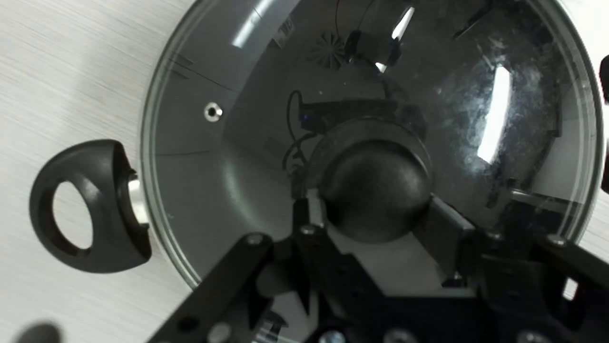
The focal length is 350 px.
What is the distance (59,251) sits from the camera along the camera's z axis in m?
0.227

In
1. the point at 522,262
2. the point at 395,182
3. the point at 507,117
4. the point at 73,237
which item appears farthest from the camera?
the point at 73,237

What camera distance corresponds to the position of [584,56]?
0.191 meters

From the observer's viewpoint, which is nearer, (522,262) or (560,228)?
(522,262)

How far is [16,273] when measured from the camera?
0.348 metres

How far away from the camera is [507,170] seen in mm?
206

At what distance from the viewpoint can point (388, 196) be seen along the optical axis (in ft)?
0.506

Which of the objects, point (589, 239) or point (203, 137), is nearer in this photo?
point (203, 137)

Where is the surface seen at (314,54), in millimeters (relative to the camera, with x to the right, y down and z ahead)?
(5, -68, 201)

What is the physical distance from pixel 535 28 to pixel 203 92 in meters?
0.190

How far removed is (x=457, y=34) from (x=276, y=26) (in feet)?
0.332

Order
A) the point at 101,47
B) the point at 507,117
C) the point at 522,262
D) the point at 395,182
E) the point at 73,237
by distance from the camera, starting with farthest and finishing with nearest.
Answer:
the point at 73,237 > the point at 101,47 > the point at 507,117 > the point at 395,182 > the point at 522,262

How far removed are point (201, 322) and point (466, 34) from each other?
195 mm

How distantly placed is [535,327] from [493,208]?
0.150 meters

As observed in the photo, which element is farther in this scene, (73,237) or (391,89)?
(73,237)

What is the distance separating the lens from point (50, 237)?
0.225 metres

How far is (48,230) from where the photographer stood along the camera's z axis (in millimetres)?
226

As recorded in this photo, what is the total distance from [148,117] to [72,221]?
19.5 centimetres

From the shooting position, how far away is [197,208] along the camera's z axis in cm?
21.7

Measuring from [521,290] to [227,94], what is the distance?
173 mm

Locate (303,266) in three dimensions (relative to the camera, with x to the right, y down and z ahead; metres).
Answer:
(-0.001, 0.030, 0.113)

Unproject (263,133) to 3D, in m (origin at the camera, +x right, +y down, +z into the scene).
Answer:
(-0.025, -0.024, 0.211)

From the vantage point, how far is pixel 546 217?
0.208m
